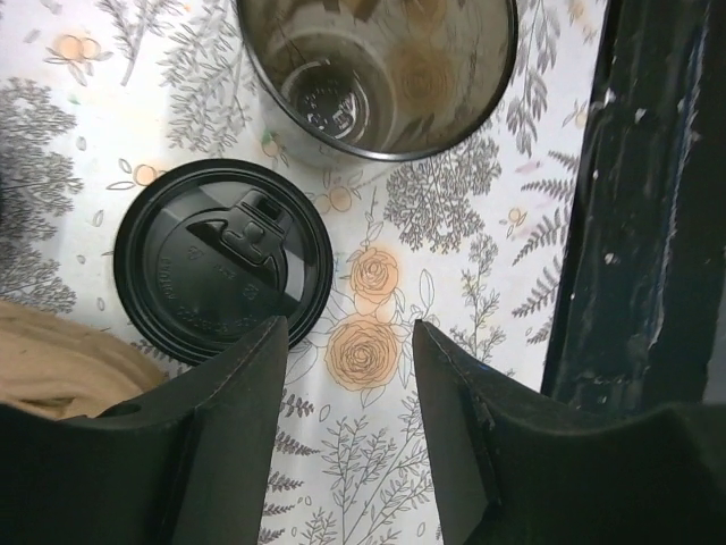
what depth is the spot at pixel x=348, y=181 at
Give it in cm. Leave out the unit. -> 22.6
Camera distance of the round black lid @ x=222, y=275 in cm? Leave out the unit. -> 20.6
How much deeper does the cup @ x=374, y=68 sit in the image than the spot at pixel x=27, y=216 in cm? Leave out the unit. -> 3.8
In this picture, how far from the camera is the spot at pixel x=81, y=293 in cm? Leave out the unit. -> 19.6
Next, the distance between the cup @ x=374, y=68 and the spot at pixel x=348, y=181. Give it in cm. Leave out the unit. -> 6.0
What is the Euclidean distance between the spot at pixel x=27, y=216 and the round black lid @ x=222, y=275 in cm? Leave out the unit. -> 8.5
